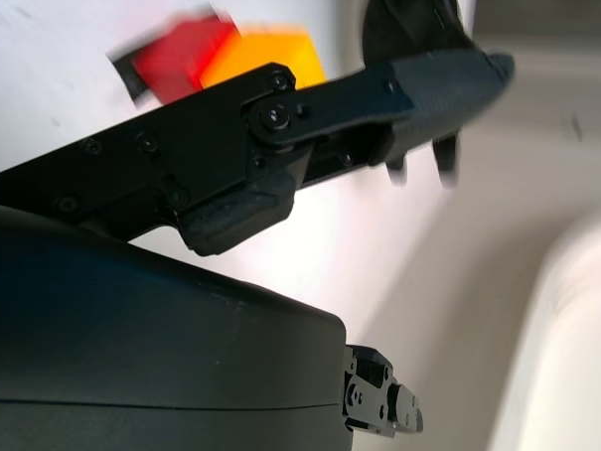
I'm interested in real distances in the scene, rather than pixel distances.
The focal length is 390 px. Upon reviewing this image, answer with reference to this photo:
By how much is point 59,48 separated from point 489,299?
1.113 meters

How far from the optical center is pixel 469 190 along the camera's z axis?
1258 millimetres

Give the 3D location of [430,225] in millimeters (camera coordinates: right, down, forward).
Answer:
(321, 1, 953)

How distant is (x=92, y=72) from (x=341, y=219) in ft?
1.194

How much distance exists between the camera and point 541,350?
0.753 m

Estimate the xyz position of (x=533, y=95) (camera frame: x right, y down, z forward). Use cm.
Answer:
(93.2, -51.8, 151.5)

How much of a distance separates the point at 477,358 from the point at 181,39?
99.6 centimetres

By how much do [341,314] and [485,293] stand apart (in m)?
0.630

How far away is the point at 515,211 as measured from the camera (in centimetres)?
119.1

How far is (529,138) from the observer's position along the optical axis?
1381mm

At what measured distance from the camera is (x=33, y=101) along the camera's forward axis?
0.641 ft

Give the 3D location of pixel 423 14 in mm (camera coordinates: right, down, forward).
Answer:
(96, -165, 299)

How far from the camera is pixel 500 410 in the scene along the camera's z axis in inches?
27.28

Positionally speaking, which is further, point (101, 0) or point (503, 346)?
point (503, 346)

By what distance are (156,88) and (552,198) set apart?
51.04 inches

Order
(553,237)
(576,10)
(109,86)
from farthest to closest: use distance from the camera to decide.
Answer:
(576,10) → (553,237) → (109,86)

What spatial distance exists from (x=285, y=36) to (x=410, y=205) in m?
0.603

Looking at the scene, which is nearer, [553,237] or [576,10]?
[553,237]

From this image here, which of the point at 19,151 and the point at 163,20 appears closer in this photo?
the point at 19,151

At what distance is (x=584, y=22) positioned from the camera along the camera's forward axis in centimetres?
153.9

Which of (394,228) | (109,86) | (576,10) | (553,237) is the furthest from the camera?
(576,10)

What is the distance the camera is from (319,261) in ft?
1.681

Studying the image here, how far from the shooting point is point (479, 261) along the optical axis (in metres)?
1.122
